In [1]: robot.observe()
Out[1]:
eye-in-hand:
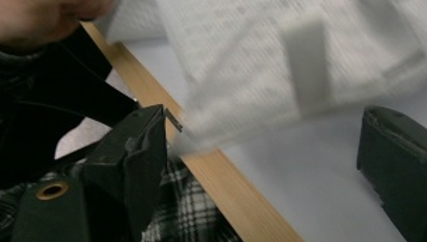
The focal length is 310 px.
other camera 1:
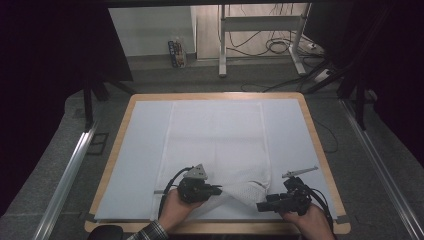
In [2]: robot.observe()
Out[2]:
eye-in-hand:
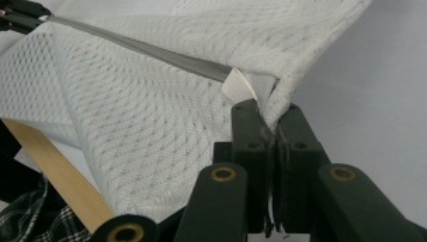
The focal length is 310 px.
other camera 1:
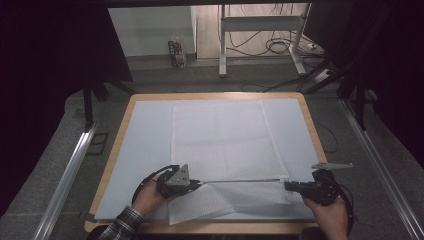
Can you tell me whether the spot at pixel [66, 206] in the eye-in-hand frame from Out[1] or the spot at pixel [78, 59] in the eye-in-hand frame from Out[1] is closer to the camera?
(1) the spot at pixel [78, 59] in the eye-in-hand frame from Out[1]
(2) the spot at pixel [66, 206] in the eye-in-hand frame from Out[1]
2
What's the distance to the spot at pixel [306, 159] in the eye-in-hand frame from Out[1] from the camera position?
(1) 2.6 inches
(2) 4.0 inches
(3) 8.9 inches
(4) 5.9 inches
4
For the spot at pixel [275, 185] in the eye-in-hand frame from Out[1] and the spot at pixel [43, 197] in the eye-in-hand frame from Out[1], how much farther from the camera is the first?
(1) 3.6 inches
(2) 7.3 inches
1
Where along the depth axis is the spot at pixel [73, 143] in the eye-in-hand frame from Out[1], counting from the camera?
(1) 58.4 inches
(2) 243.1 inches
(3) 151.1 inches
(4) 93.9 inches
1
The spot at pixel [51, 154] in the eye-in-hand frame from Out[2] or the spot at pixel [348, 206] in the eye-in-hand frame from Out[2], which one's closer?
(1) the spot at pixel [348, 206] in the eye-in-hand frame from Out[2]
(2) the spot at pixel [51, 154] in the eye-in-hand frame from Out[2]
1
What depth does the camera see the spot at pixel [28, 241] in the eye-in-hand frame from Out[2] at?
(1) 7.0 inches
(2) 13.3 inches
2
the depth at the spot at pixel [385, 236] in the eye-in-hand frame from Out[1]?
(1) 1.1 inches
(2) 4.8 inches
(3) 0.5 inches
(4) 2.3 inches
2
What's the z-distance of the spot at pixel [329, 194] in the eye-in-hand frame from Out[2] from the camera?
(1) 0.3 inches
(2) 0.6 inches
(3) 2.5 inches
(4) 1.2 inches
3
